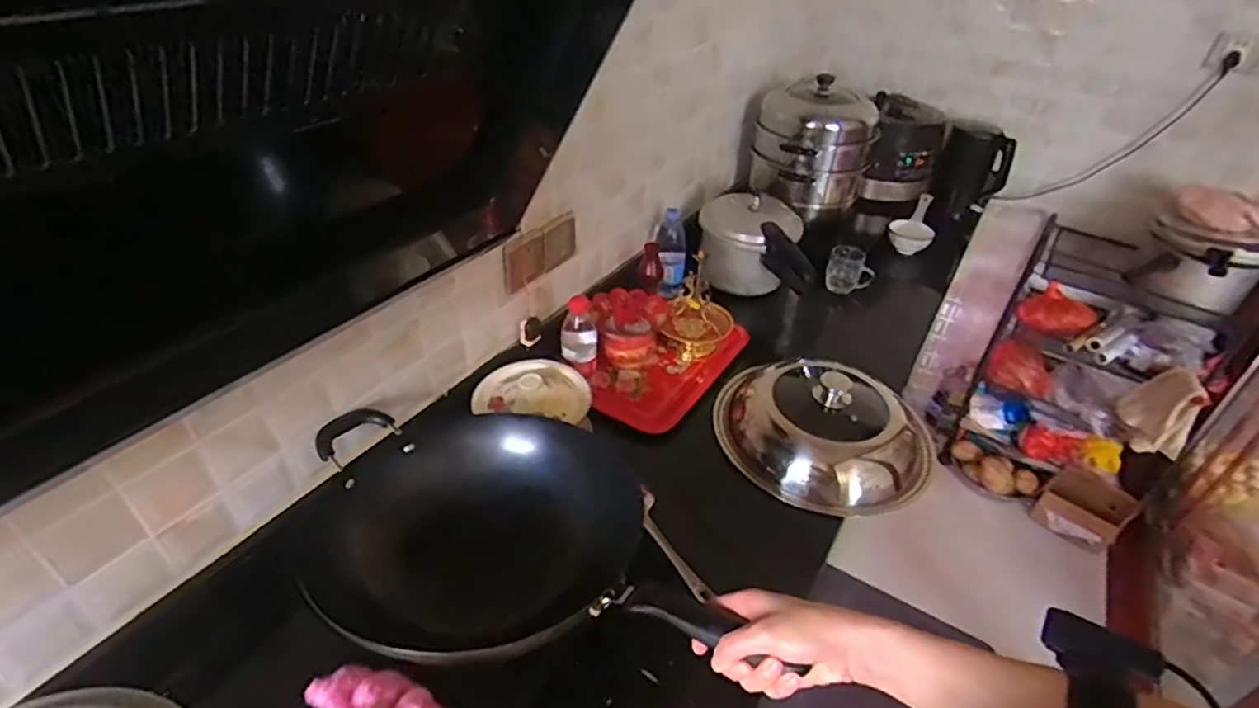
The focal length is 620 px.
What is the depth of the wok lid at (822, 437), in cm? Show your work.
Edge pixels: (716, 437), (933, 438)
Physical size ≈ 36.5 cm
Size in pixels = √((933 − 716)² + (438 − 437)²) = 217 px
Depth = focal length × physical size / size in pixels = 620 × 36.5 / 217 = 104.3 cm
